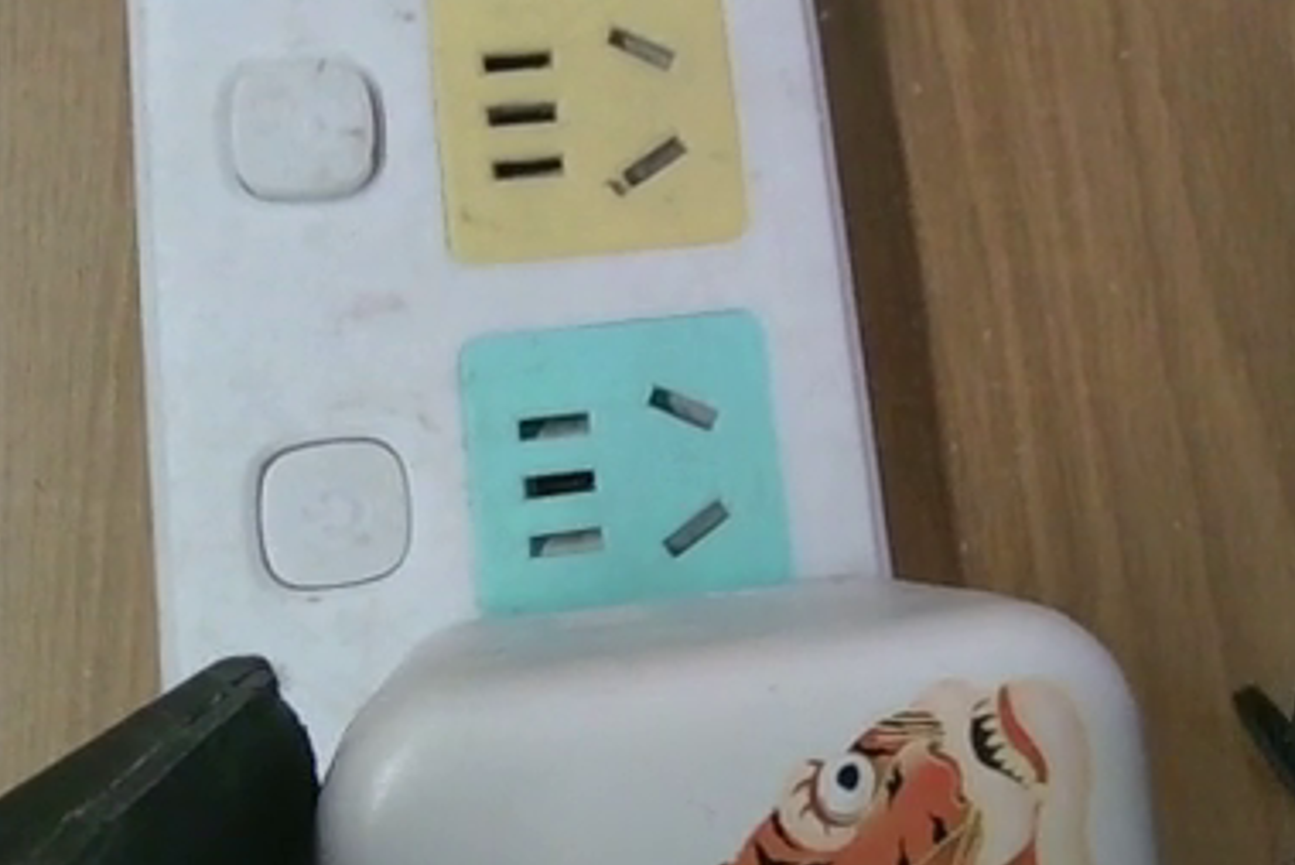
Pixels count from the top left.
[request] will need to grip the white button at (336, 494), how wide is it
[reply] roughly 1.5 cm
